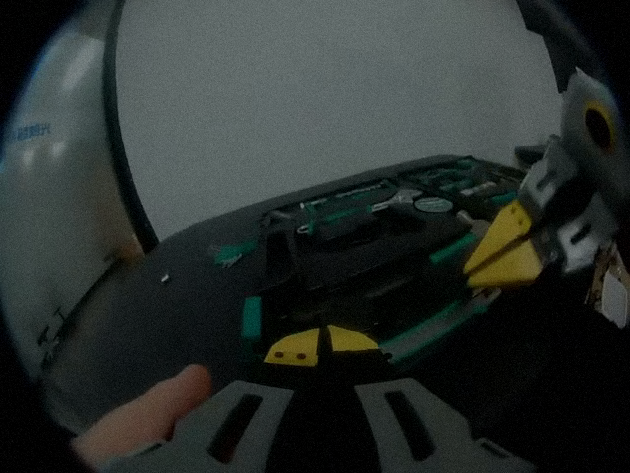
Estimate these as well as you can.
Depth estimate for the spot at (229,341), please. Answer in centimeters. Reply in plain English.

I'd estimate 16.9 centimetres.

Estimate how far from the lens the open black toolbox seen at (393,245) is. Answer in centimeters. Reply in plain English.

Roughly 19.6 centimetres from the viewpoint.

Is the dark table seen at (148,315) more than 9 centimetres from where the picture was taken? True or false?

True

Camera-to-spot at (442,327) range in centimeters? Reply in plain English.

It's 10.6 centimetres away.

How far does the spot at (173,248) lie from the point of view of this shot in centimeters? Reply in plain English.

46.7 centimetres, roughly.

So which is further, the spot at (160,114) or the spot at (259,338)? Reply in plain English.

My answer is the spot at (160,114).

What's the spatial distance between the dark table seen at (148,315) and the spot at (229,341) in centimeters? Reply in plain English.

Just about 18.8 centimetres.

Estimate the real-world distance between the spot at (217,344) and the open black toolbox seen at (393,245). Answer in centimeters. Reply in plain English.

19.9 centimetres

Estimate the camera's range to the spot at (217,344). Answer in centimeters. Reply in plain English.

I'd say 16.6 centimetres.

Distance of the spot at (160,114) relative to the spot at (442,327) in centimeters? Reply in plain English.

They're about 83.1 centimetres apart.

